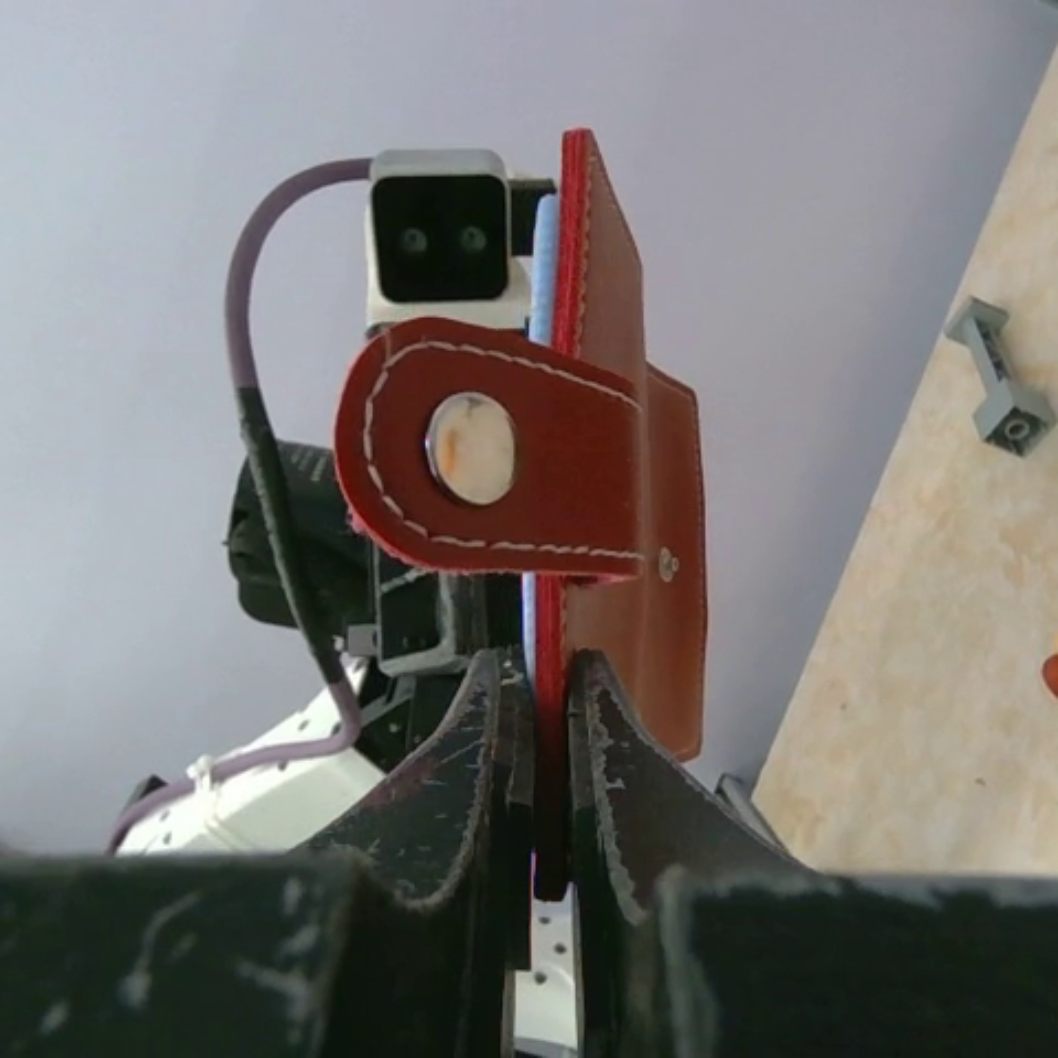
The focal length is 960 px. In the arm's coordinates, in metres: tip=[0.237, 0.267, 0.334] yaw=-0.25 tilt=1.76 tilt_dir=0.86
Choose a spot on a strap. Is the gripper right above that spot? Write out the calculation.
Strap: pixel (470, 452)
Where the gripper would land: right of the picture
Error right in the picture: about 0.035 m, after correcting for the viewing angle (in raw pixels, the point is left of the landing spot)
Error up in the picture: about -0.027 m
Picture right, in the arm's axes = (cos(yaw), sin(yaw)) = (cos(-0.25), sin(-0.25)) = (0.969, -0.247)
Picture up, in the arm's axes = (-sin(yaw), cos(yaw)) = (0.247, 0.969)
Move = error right * picture right + error up * picture up = 0.035 * (0.969, -0.247) + (-0.027) * (0.247, 0.969) = (0.027, -0.035) m
Goal = tip + move = (0.237, 0.267) + (0.027, -0.035) = (0.264, 0.232) m
Distance to move = sqrt(0.027^2 + (-0.035)^2) = 0.044 m
Lined up (within 0.02 m)? 0.044 >= 0.02, so no
